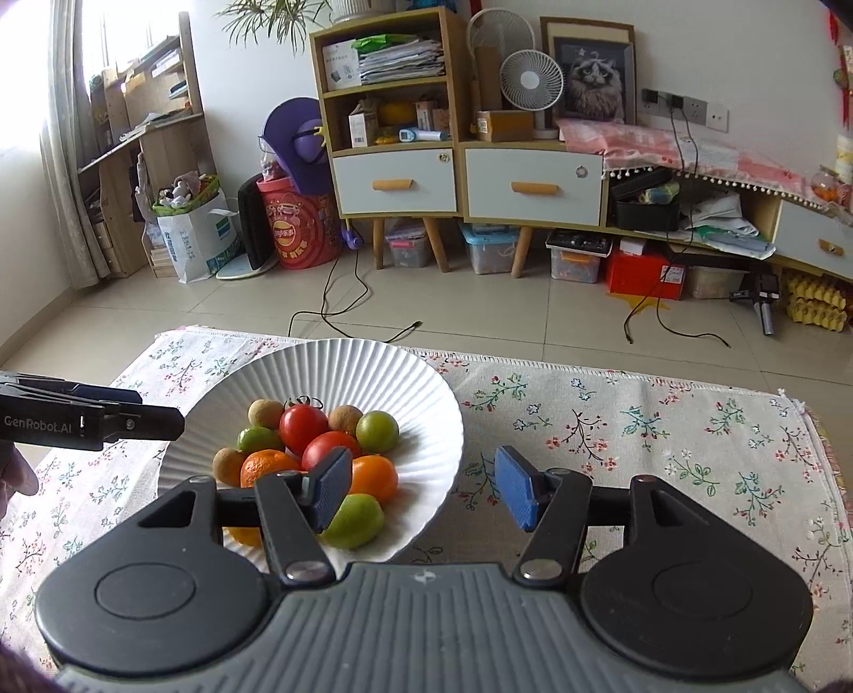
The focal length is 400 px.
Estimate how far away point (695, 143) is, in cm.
73.6
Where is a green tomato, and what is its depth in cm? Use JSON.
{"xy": [377, 432], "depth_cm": 24.0}
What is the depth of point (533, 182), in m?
0.920
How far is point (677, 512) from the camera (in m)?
0.070
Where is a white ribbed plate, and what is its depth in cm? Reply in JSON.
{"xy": [362, 373], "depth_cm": 29.9}
